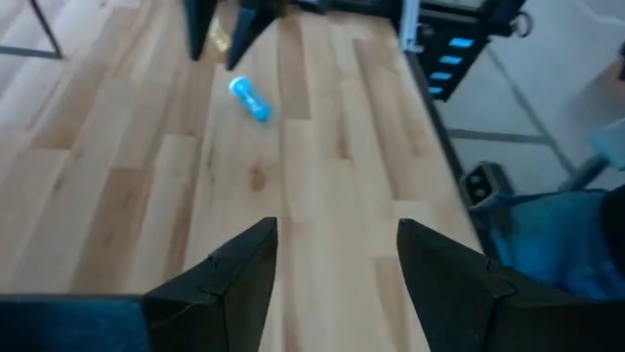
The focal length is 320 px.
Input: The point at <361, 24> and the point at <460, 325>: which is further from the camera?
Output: the point at <361, 24>
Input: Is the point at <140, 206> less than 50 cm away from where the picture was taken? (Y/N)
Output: Y
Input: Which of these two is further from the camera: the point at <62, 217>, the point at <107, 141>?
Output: the point at <107, 141>
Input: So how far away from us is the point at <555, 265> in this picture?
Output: approx. 61.0 cm
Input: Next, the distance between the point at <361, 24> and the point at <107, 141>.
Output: approx. 48.4 cm
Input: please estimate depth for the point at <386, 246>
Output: approx. 34.3 cm
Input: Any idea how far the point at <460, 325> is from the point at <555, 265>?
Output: approx. 70.6 cm
